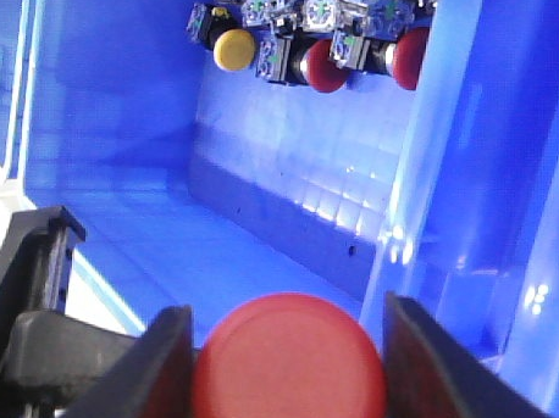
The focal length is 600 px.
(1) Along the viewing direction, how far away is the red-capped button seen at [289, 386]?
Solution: 10cm
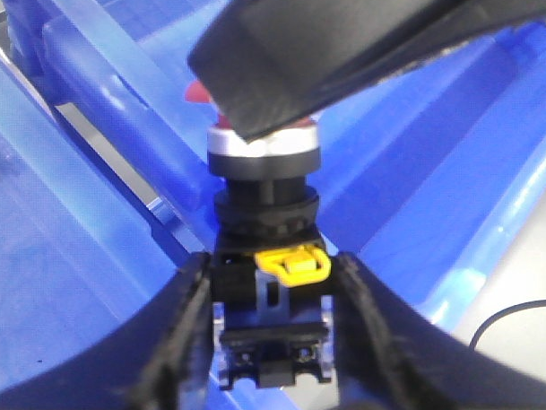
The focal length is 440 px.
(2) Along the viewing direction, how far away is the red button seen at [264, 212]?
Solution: 12cm
